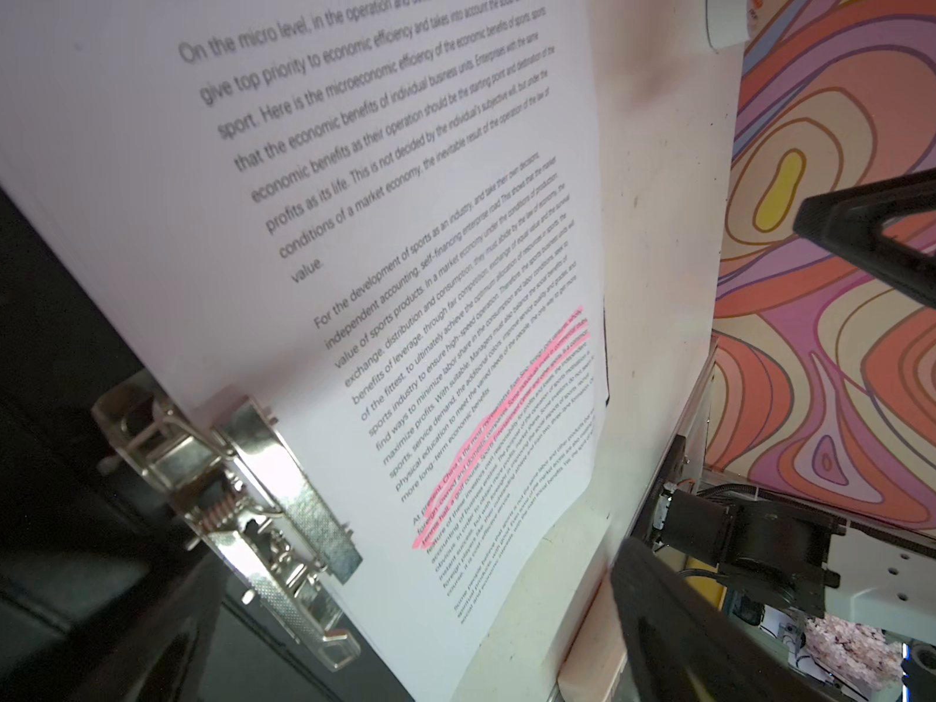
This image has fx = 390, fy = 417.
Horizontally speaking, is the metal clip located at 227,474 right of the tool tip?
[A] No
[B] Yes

[A]

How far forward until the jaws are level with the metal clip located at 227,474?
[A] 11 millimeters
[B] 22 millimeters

[A]

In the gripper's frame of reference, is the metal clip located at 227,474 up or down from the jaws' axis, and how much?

up by 19 millimeters

